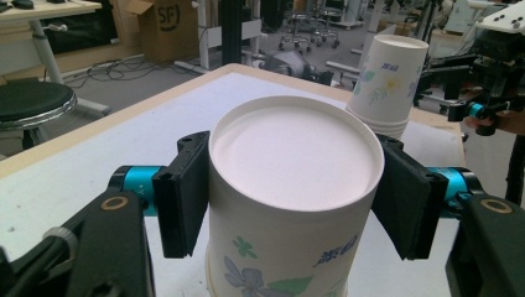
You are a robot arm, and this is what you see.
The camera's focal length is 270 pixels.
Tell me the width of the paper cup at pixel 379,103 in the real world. I'd put it at 2.3 in.
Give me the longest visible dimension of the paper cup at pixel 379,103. I make the paper cup at pixel 379,103 about 3.8 in.
